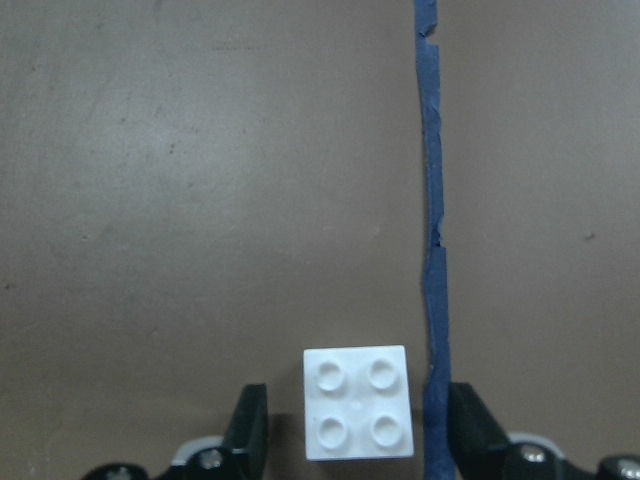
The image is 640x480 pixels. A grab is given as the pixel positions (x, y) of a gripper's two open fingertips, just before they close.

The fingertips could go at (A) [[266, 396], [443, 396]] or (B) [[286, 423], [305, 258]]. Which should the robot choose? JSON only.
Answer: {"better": "A", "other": "finger_hits_object"}

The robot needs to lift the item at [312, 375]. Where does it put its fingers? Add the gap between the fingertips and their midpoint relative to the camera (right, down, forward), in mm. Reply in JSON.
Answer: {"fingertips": [[272, 401], [437, 395]], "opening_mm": 54, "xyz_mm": [9, 53, 151]}

